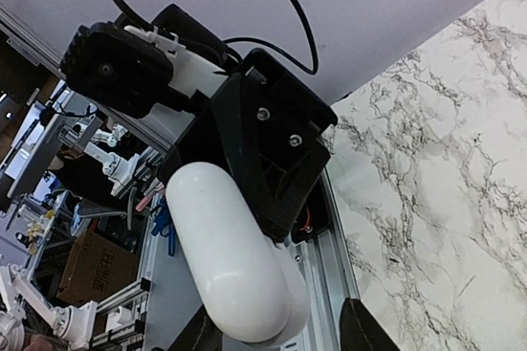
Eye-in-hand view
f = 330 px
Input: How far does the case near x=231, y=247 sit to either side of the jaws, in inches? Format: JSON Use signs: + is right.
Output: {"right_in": -0.5}
